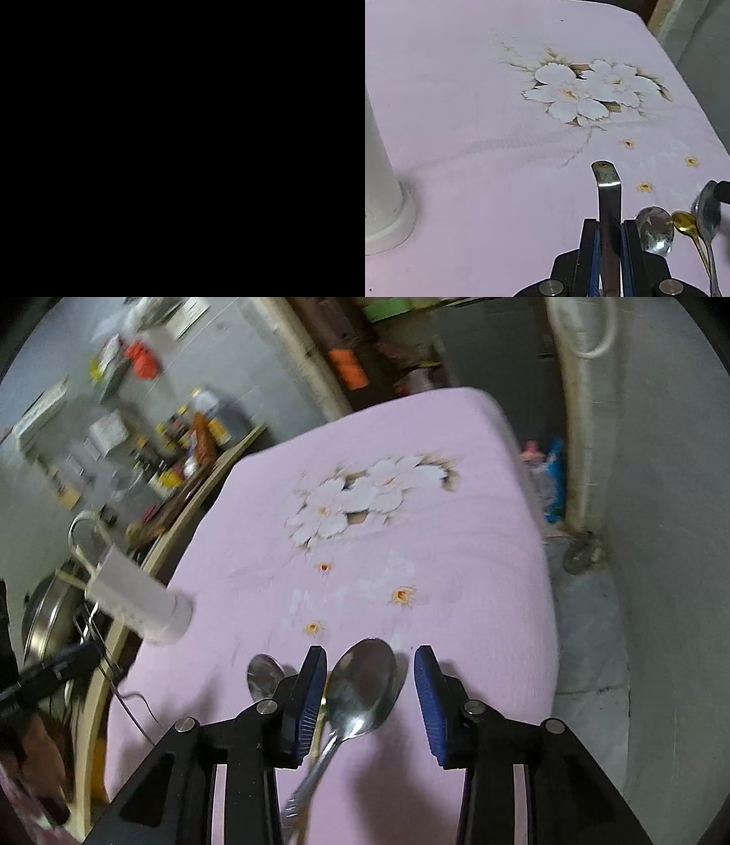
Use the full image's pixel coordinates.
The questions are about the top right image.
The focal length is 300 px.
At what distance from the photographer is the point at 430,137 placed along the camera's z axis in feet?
0.887

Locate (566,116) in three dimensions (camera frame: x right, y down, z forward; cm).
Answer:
(2.0, -3.3, 31.8)

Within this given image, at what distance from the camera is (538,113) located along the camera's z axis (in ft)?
1.031

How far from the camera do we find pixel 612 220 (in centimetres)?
11.0

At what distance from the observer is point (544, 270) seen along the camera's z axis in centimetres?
20.9

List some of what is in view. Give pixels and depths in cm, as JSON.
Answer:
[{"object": "flat metal utensil handle", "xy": [609, 227], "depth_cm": 11.1}, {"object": "pink tablecloth", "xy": [456, 113], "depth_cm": 29.5}]

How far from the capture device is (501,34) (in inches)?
15.50

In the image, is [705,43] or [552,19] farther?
[705,43]

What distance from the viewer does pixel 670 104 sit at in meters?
0.359

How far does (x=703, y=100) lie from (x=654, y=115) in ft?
2.338

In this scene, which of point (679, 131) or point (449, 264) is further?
point (679, 131)

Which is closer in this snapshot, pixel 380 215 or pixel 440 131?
pixel 380 215

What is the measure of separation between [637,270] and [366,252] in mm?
200

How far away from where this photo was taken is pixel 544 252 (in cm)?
21.9

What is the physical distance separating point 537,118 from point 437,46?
0.565 ft

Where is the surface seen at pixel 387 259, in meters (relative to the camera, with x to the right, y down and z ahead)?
(-0.124, 0.081, 0.196)

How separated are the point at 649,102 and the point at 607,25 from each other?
17.7 centimetres

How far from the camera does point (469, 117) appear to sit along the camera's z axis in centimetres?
29.4
